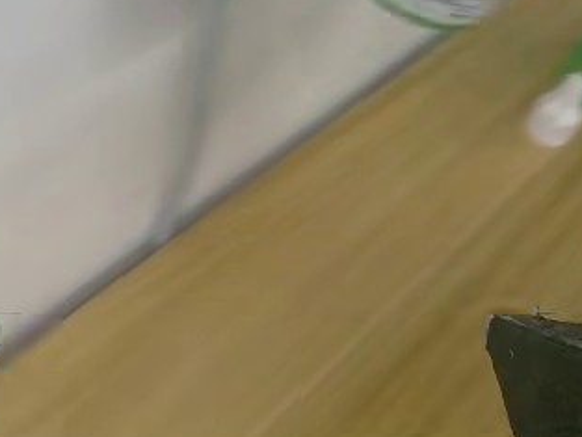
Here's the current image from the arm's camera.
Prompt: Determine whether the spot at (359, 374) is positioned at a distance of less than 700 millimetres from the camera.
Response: yes

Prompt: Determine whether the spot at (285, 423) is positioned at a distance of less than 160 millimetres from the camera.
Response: no

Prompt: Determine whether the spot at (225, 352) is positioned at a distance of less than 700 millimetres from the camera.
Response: yes

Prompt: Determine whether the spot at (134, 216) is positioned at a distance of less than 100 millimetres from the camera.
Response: no

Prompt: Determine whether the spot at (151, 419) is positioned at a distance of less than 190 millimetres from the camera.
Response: no

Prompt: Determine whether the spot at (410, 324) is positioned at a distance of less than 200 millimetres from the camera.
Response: no

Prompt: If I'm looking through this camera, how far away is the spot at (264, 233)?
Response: 388 millimetres

